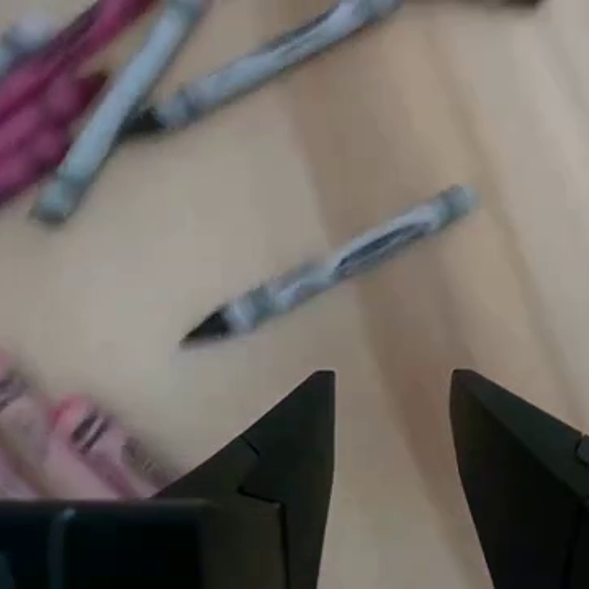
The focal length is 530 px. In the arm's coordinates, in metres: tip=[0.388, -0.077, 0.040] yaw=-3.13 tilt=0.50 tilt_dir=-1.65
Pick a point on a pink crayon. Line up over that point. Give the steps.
Pink crayon: pixel (110, 449)
Spot straight below the gripper: (376, 383)
Gap right in the image ≈ -0.072 m
Gap up in the image ≈ -0.017 m
Image right, in the arm's axes = (cos(yaw), sin(yaw)) = (cos(-3.13), sin(-3.13)) = (-1.000, -0.012)
Image up, in the arm's axes = (-sin(yaw), cos(yaw)) = (0.012, -1.000)
Move = gap right · image right + gap up · image up = -0.072 · (-1.000, -0.012) + (-0.017) · (0.012, -1.000) = (0.072, 0.018) m
Goal = tip + move = (0.388, -0.077) + (0.072, 0.018) = (0.460, -0.059) m
Distance to move = √(0.072² + 0.018²) = 0.074 m
Already lined up (within 0.02 m)? 0.074 ≥ 0.02, so no
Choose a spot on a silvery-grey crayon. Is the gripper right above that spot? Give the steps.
Silvery-grey crayon: pixel (270, 301)
Spot straight below the gripper: (376, 383)
Gap right in the image ≈ -0.031 m
Gap up in the image ≈ 0.023 m
Image right, in the arm's axes = (cos(yaw), sin(yaw)) = (cos(-3.13), sin(-3.13)) = (-1.000, -0.012)
Image up, in the arm's axes = (-sin(yaw), cos(yaw)) = (0.012, -1.000)
Move = gap right · image right + gap up · image up = -0.031 · (-1.000, -0.012) + 0.023 · (0.012, -1.000) = (0.031, -0.023) m
Goal = tip + move = (0.388, -0.077) + (0.031, -0.023) = (0.419, -0.100) m
Distance to move = √(0.031² + (-0.023)²) = 0.039 m
Lined up (within 0.02 m)? 0.039 ≥ 0.02, so no
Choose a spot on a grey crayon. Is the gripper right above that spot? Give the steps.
Grey crayon: pixel (208, 92)
Spot straight below the gripper: (376, 383)
Gap right in the image ≈ -0.050 m
Gap up in the image ≈ 0.084 m
Image right, in the arm's axes = (cos(yaw), sin(yaw)) = (cos(-3.13), sin(-3.13)) = (-1.000, -0.012)
Image up, in the arm's axes = (-sin(yaw), cos(yaw)) = (0.012, -1.000)
Move = gap right · image right + gap up · image up = -0.050 · (-1.000, -0.012) + 0.084 · (0.012, -1.000) = (0.051, -0.083) m
Goal = tip + move = (0.388, -0.077) + (0.051, -0.083) = (0.439, -0.160) m
Distance to move = √(0.051² + (-0.083)²) = 0.097 m
Lined up (within 0.02 m)? 0.097 ≥ 0.02, so no
